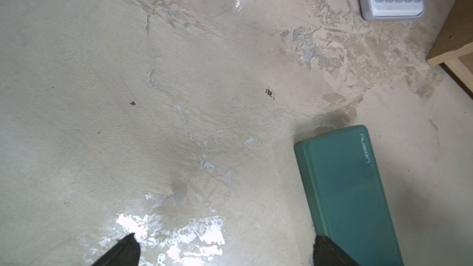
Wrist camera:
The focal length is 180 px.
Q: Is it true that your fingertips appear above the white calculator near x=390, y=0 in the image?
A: no
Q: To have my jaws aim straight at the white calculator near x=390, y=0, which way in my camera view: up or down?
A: up
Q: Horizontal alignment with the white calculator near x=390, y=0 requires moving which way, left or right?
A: right
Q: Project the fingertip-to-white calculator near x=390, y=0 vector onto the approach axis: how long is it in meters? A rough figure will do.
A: about 0.19 m
